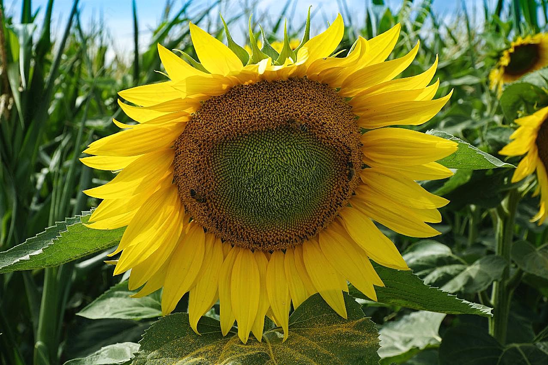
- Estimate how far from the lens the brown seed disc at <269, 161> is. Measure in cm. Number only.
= 57.7
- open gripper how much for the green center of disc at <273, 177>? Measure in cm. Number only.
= 9.1
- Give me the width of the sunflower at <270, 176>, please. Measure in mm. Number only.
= 285
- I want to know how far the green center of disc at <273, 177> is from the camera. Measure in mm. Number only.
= 580
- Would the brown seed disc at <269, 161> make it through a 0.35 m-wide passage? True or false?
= true
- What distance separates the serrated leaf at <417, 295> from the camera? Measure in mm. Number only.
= 576
